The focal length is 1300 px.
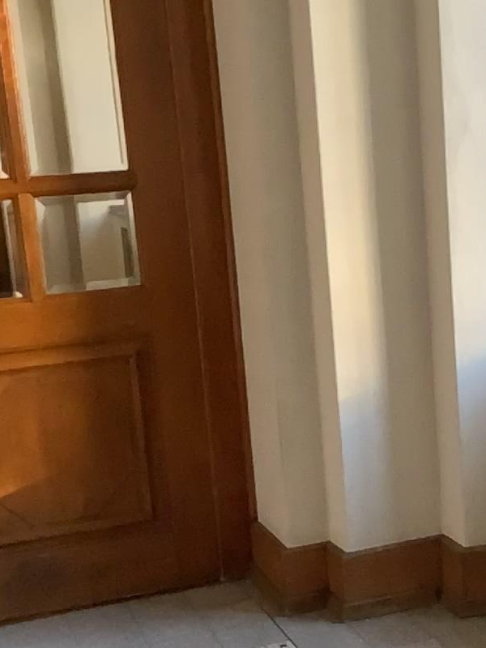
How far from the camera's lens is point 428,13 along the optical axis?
150 inches

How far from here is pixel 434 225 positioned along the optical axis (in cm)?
387

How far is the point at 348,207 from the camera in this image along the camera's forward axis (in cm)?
396

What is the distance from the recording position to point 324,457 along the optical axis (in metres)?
4.08

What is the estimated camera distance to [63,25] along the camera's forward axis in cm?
416

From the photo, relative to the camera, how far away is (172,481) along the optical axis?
446 centimetres

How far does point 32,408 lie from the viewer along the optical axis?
14.1 feet

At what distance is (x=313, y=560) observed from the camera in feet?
13.6

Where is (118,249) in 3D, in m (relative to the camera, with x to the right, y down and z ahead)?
(-0.41, -0.24, 4.32)

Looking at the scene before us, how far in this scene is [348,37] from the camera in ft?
12.8
